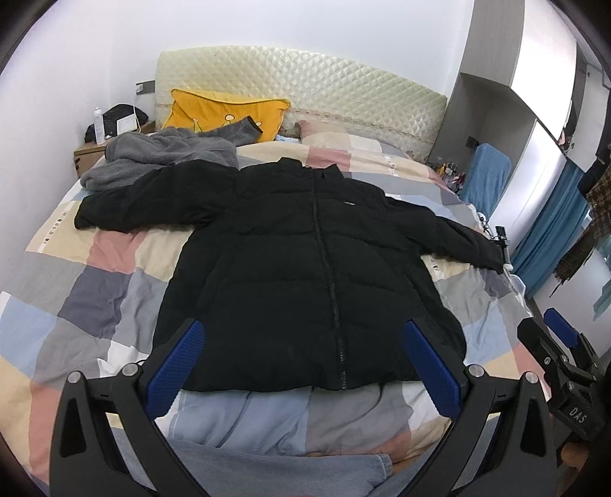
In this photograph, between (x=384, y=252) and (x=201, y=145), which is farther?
(x=201, y=145)

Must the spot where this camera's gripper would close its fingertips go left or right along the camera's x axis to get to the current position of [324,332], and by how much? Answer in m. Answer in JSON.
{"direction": "right", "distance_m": 0.029}

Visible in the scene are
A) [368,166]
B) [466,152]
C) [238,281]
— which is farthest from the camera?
[466,152]

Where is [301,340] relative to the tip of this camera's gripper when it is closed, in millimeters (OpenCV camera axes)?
(0, 75, 149)

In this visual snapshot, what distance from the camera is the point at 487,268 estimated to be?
1.893 feet

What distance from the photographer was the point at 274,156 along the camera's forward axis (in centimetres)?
83.3

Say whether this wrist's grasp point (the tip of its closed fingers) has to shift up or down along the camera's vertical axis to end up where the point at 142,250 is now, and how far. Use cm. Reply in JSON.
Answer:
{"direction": "up", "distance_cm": 3.8}

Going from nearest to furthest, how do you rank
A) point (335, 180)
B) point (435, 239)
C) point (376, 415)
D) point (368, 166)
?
point (376, 415)
point (435, 239)
point (335, 180)
point (368, 166)

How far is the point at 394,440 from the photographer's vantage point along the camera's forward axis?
0.237m

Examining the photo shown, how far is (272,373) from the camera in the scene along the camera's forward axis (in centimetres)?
25.0

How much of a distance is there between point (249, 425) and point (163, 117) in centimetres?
149.9

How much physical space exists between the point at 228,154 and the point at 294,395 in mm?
708

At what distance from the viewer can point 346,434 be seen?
9.57 inches

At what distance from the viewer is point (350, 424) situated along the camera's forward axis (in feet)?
0.840

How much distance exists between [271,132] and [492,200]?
1314mm

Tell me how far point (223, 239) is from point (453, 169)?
5.389ft

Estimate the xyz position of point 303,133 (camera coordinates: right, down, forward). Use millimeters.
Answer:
(4, -597, 1091)

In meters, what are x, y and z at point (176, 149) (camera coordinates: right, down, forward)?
(-0.450, -0.367, 0.704)

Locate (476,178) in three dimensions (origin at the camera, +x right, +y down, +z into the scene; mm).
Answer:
(936, -391, 966)

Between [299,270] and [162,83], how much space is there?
53.58 inches

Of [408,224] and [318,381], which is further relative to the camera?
[408,224]

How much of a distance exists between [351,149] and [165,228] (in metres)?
0.850

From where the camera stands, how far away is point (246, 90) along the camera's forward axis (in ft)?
3.334

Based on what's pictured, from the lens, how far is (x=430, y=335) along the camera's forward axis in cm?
8.7

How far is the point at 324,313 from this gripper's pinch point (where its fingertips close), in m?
0.187

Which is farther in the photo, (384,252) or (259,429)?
(384,252)

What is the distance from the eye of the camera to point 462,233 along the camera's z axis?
0.593 m
